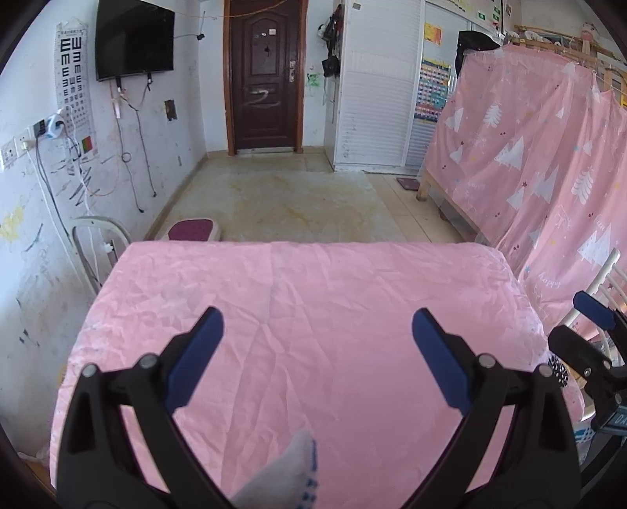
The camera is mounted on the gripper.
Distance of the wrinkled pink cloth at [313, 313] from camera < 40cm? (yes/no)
Yes.

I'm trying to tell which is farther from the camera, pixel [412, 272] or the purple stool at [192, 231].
purple stool at [192, 231]

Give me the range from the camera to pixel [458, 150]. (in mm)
1433

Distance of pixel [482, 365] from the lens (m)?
0.060

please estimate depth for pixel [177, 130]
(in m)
1.711

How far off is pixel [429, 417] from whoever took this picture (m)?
0.150

